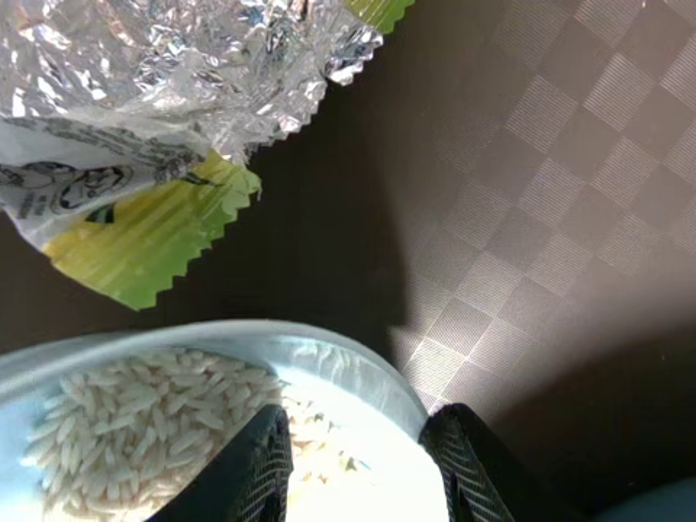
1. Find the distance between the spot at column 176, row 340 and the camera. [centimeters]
~9.2 centimeters
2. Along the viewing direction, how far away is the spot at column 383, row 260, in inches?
~4.2 inches
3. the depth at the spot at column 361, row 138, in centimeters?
~9.9 centimeters
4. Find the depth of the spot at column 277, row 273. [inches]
~4.2 inches
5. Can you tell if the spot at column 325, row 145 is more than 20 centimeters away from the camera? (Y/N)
N
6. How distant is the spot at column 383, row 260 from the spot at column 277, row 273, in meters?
~0.024 meters
